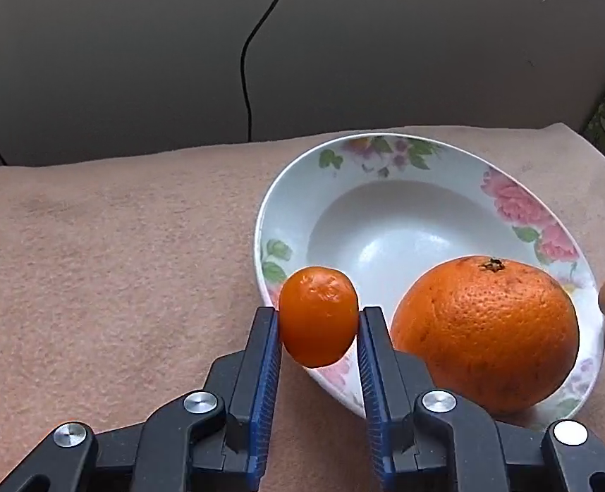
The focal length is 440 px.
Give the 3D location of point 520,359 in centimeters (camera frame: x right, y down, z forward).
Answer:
(6.8, 3.7, 12.1)

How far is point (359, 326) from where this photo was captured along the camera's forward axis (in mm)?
116

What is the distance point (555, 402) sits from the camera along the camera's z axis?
0.152 m

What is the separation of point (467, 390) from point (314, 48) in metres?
0.346

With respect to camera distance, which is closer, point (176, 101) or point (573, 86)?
point (176, 101)

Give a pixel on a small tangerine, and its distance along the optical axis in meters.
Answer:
(318, 317), 0.113 meters

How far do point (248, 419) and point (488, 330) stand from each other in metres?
0.083

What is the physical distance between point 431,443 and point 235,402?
3.9 cm

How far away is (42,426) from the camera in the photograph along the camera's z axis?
13.2 centimetres

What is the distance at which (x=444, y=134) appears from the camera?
1.054 ft

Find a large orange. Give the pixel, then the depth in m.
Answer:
(485, 333), 0.125 m

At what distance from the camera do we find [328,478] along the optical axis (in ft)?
0.481

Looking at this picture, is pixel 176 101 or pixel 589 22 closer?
pixel 176 101

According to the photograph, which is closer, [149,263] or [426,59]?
[149,263]

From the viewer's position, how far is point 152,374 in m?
0.160

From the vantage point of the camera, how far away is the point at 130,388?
0.503ft

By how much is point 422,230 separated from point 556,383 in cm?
12.3

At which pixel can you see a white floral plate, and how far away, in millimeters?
[498, 180], 240 millimeters

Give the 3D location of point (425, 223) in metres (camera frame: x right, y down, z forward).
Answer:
(0.069, -0.012, 0.236)

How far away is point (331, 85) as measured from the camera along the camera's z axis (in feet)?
1.376
